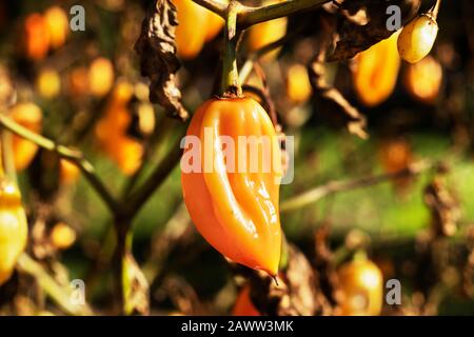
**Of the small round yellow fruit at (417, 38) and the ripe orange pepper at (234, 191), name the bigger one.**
The ripe orange pepper wins.

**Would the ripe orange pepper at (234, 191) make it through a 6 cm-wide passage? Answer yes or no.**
Yes.

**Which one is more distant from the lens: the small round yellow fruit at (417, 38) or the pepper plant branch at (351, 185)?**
The pepper plant branch.

